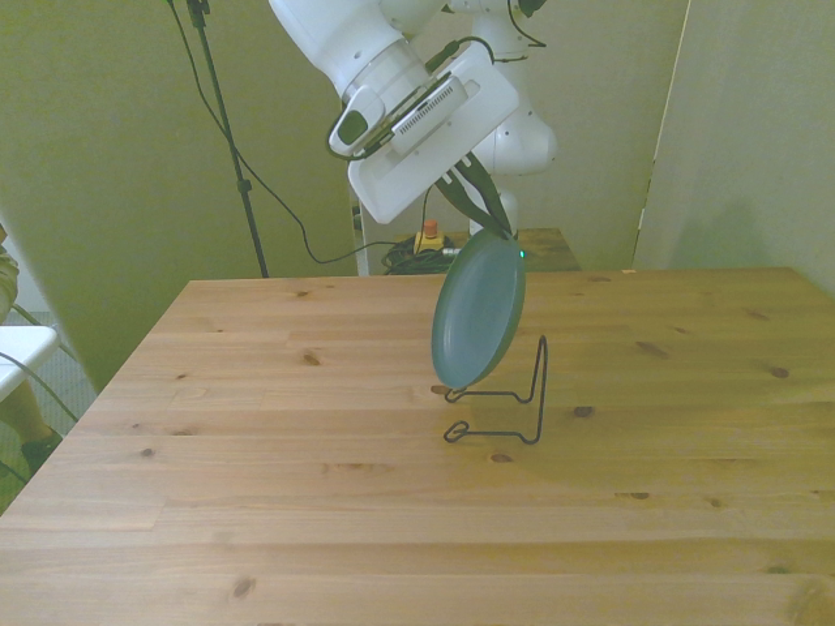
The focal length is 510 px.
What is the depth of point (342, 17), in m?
0.466
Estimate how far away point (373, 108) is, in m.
0.491
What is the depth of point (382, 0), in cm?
51.0
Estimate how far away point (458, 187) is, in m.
0.544
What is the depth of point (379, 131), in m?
0.505
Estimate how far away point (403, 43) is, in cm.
49.3
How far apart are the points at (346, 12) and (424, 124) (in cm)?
12.3
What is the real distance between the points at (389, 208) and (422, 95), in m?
0.115
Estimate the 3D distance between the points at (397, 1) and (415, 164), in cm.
15.9
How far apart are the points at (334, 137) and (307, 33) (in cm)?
9.6
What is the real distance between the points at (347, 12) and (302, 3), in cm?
4.2
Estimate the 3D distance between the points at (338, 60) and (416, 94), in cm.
8.1
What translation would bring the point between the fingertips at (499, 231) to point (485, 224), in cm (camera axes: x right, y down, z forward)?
-1.7, -0.5, -1.5
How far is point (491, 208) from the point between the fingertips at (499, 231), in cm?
3.1
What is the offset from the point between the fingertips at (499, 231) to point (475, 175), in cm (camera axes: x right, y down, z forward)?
-3.0, -5.6, -2.7
